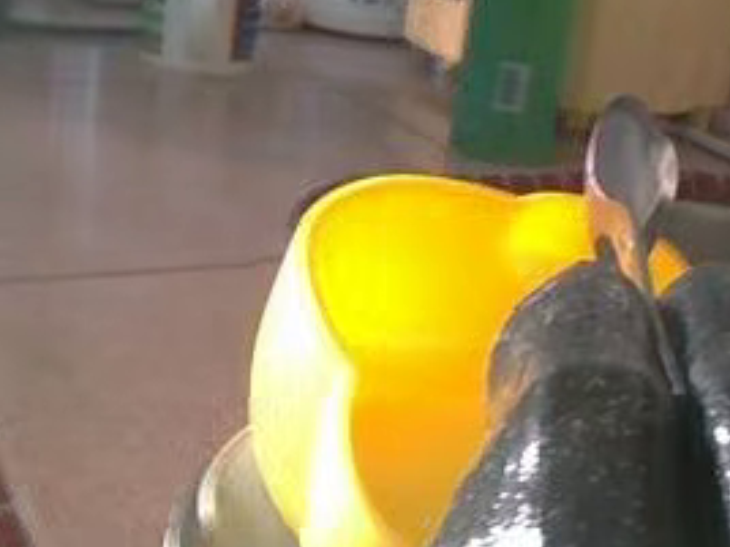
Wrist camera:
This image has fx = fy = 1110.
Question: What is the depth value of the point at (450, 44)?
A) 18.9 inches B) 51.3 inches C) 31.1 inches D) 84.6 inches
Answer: C)

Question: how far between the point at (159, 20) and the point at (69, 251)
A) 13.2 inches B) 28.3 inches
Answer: A)

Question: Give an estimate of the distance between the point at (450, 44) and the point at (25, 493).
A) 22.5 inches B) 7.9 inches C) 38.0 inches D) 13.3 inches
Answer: A)

